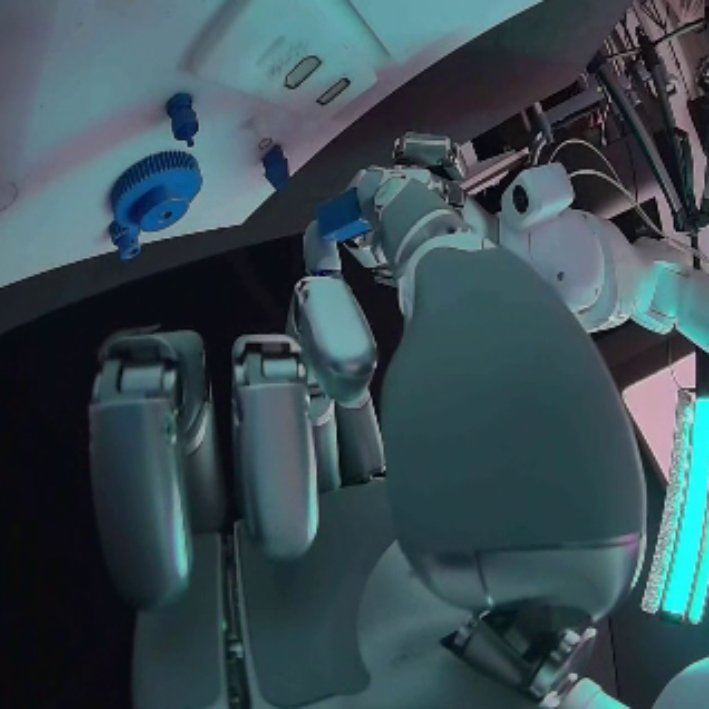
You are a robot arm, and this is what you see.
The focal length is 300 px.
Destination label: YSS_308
Q: distance between pixel column 433, row 110 and pixel column 484, row 50? Measure in mm. No need to be exact.
101 millimeters.
What's the as-the-crow-flies distance from pixel column 237, row 23 to the blue gear @ column 143, row 190? Measure in mm. No need to be exact.
102 millimeters.
How far is pixel column 509, row 159 from me, looking through this camera? Measure in mm. No need to be exact.
1163 millimeters.
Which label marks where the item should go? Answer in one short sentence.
The item should go to the place labelled YSS_308.
Along the viewing direction, how far away is the blue gear @ column 143, row 190? Measure in mm. No need to be exact.
144 millimeters.
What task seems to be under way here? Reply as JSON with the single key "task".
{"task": "handling small blue plastic parts with robot hands"}
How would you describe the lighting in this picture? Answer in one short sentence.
The lighting is uneven, with dark shadowed areas and a cyan and pinkish tint.
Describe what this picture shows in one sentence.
A silver and grey robot hand is seen up close beside a pale surface holding a toothed blue wheel and other small blue parts, with another robot hand and arm, cables and a bright cyan light beyond.
